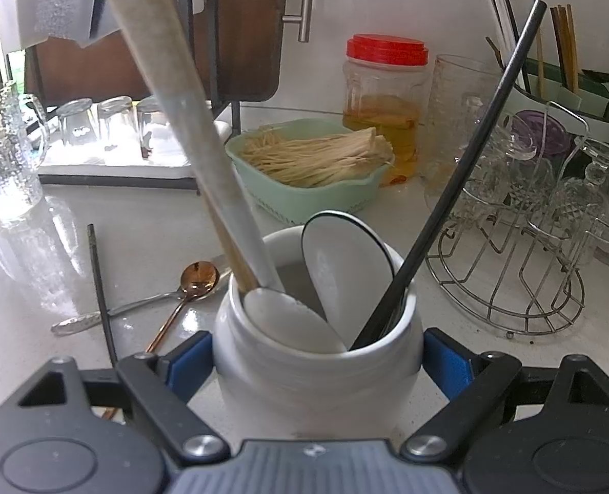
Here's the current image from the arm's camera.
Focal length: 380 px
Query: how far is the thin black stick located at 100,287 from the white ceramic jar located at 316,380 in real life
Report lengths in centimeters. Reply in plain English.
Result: Going straight from the white ceramic jar located at 316,380 to the thin black stick located at 100,287 covers 25.6 cm.
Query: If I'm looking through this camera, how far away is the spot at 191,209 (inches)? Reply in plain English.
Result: The spot at 191,209 appears at a camera distance of 15.3 in.
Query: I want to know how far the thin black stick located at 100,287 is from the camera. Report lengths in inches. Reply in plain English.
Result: The range from the camera to the thin black stick located at 100,287 is 11.3 in.
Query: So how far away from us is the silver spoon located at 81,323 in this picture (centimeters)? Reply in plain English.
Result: Along the camera's viewing axis, the silver spoon located at 81,323 is 26.4 cm out.
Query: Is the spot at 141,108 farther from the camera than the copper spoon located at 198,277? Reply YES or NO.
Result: YES.
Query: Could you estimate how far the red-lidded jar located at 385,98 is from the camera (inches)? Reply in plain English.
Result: The distance between the lens and the red-lidded jar located at 385,98 is 15.3 in.
